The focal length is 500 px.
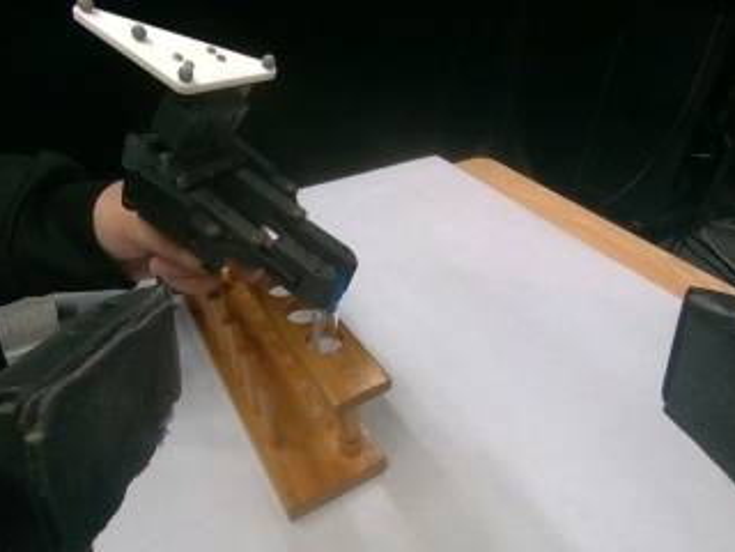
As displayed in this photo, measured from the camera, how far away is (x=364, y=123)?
146.8 cm

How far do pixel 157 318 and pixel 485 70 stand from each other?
5.668 ft

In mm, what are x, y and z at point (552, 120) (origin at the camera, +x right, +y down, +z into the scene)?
(598, -501, 1605)

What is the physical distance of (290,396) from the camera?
1.146 feet

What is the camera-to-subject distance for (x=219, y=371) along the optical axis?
0.38 metres

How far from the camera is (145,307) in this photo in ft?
0.26

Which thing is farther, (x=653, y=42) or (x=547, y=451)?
(x=653, y=42)

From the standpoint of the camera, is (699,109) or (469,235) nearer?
(469,235)

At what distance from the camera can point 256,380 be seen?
0.29 m

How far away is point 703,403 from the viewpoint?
0.253 ft

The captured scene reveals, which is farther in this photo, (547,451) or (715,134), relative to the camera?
(715,134)

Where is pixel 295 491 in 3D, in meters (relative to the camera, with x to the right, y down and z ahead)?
(-0.042, 0.126, 0.293)

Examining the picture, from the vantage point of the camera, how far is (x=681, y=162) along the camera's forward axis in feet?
4.93

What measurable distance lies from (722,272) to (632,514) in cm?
159.6

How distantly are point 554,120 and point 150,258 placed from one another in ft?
5.13

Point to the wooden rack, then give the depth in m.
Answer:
(297,405), 0.343 m

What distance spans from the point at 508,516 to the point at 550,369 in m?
0.13

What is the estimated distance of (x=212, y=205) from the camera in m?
0.26
